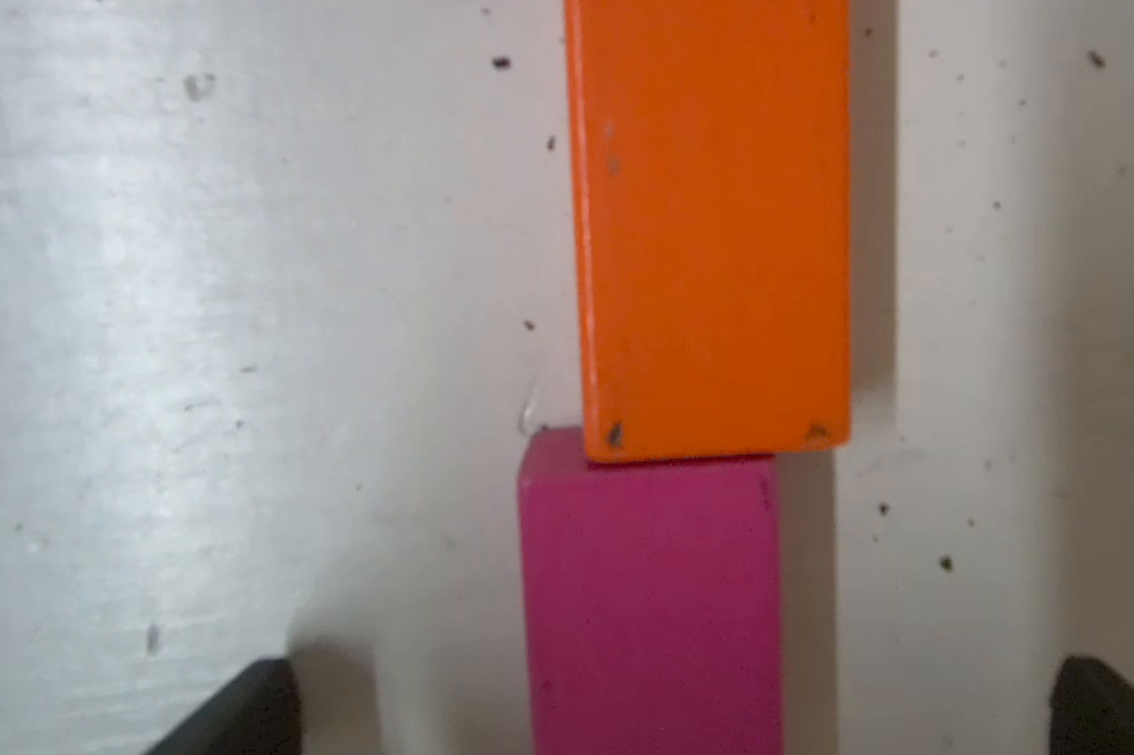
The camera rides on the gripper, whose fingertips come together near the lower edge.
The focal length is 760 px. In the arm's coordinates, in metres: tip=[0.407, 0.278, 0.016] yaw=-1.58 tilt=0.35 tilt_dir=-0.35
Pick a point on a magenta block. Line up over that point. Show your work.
Magenta block: pixel (653, 705)
Where the gripper would land: (670, 711)
Gap right in the image: about -0.002 m
Gap up in the image: about 0.005 m
Image right, in the arm's axes = (cos(yaw), sin(yaw)) = (cos(-1.58), sin(-1.58)) = (-0.009, -1.000)
Image up, in the arm's axes = (-sin(yaw), cos(yaw)) = (1.000, -0.009)
Move = gap right * image right + gap up * image up = -0.002 * (-0.009, -1.000) + 0.005 * (1.000, -0.009) = (0.005, 0.002) m
New position = tip + move = (0.407, 0.278) + (0.005, 0.002) = (0.412, 0.280) m
Length of the move = sqrt(0.005^2 + 0.002^2) = 0.005 m
Already lined up (within 0.02 m)? 0.005 < 0.02, so yes
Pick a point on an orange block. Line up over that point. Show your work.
Orange block: pixel (706, 139)
Where the gripper would land: (670, 711)
Gap right in the image: about 0.002 m
Gap up in the image: about 0.065 m
Image right, in the arm's axes = (cos(yaw), sin(yaw)) = (cos(-1.58), sin(-1.58)) = (-0.009, -1.000)
Image up, in the arm's axes = (-sin(yaw), cos(yaw)) = (1.000, -0.009)
Move = gap right * image right + gap up * image up = 0.002 * (-0.009, -1.000) + 0.065 * (1.000, -0.009) = (0.065, -0.003) m
New position = tip + move = (0.407, 0.278) + (0.065, -0.003) = (0.472, 0.275) m
Length of the move = sqrt(0.065^2 + (-0.003)^2) = 0.065 m
Already lined up (within 0.02 m)? 0.065 >= 0.02, so no
